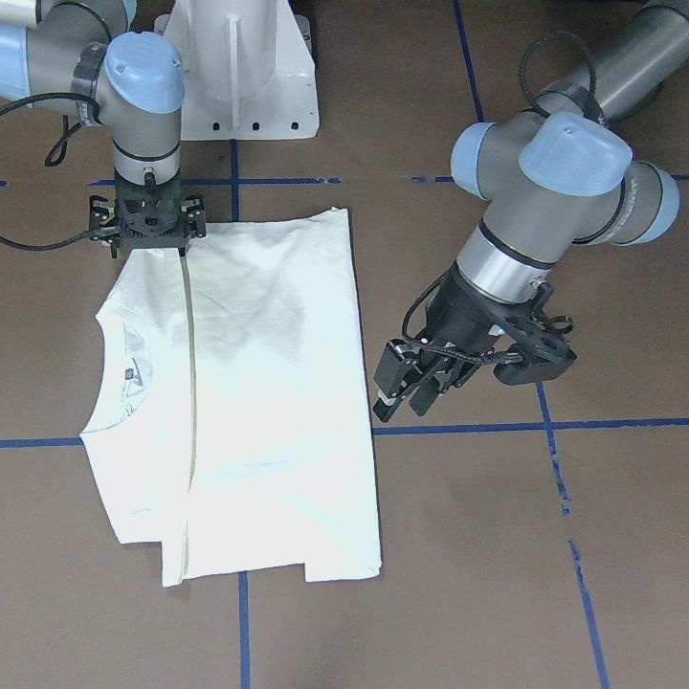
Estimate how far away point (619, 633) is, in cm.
75.4
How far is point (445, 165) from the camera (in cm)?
103.0
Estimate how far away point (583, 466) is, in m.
0.841
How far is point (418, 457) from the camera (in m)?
0.833
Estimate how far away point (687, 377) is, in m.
0.893
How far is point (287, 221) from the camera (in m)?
0.954
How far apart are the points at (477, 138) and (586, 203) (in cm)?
20.3
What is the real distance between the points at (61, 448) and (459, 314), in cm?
50.9
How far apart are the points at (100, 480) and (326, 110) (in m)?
0.669
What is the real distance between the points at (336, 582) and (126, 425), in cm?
31.5
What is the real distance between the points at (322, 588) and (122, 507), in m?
0.251
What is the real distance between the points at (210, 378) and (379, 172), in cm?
42.4
